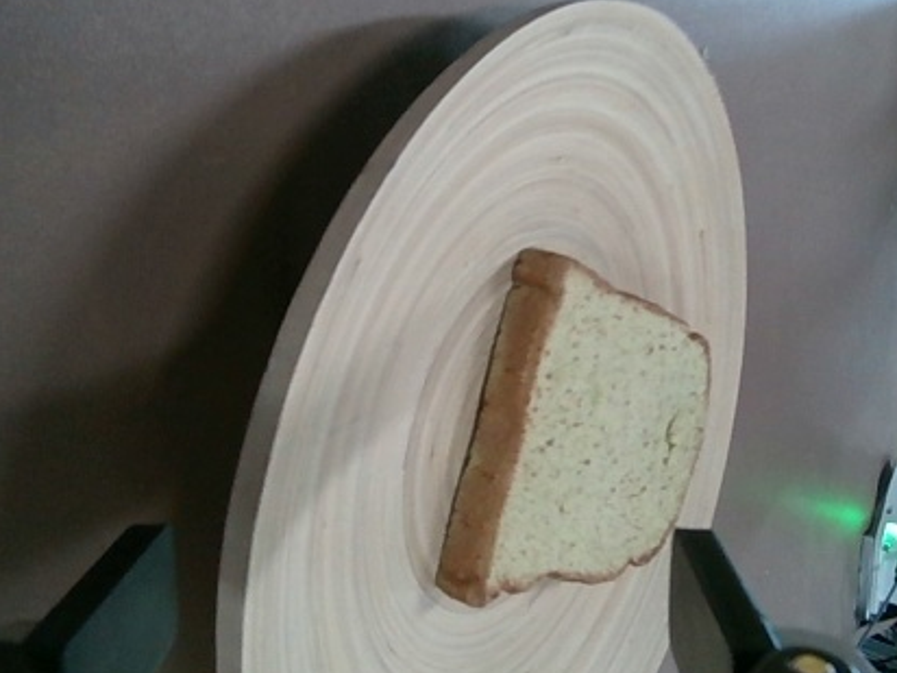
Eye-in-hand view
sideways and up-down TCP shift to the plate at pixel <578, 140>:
right 45 millimetres / up 92 millimetres
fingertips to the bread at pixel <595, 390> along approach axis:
142 millimetres
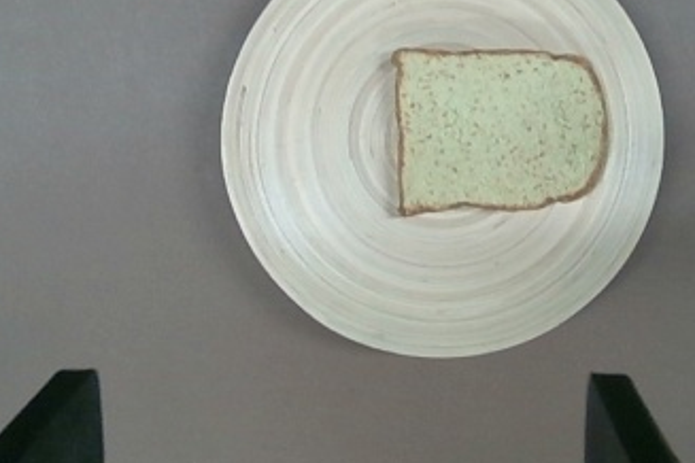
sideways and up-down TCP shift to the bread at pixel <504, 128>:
right 86 millimetres / up 14 millimetres
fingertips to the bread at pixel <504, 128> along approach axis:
414 millimetres
